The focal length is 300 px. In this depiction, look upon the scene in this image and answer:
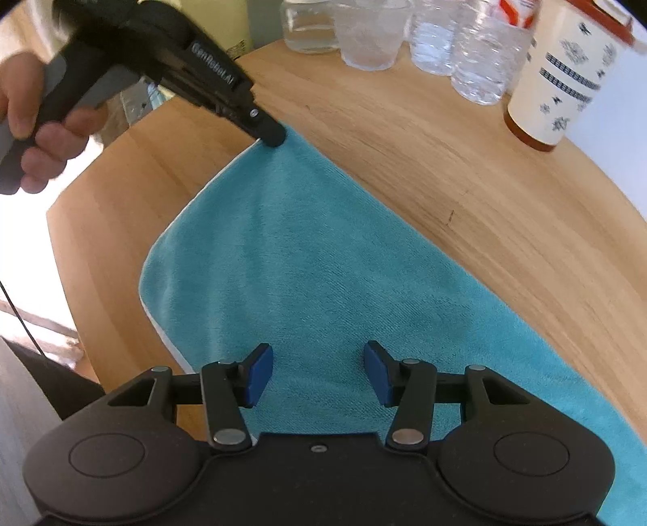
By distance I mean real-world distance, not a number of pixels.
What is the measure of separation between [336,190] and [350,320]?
88 mm

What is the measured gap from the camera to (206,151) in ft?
0.732

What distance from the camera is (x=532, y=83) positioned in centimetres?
16.2

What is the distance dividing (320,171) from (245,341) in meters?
0.125

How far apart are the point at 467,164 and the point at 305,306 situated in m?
0.165

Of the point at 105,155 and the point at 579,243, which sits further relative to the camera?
the point at 105,155

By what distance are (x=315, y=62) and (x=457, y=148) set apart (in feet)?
0.600

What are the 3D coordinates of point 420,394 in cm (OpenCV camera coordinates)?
(2.7, 3.1, 7.6)

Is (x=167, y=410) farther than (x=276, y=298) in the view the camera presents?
No

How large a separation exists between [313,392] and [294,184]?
135 millimetres

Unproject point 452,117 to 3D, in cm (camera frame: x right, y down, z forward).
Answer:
(11.7, -14.8, 22.2)

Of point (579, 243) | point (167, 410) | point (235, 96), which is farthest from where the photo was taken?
point (579, 243)

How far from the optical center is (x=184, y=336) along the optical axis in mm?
172

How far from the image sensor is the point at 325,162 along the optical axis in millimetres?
205

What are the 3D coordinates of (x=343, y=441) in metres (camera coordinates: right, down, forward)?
(0.005, 0.034, 0.058)

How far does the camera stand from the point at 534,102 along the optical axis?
17.2 centimetres

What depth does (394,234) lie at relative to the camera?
0.182 m

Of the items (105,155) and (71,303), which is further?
(105,155)

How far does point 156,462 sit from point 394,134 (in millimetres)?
248

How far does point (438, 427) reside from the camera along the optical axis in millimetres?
131

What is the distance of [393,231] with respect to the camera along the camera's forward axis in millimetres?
183

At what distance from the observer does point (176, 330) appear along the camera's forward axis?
173 millimetres

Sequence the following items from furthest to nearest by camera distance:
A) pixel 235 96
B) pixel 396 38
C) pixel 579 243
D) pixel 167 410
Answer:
pixel 396 38, pixel 579 243, pixel 235 96, pixel 167 410
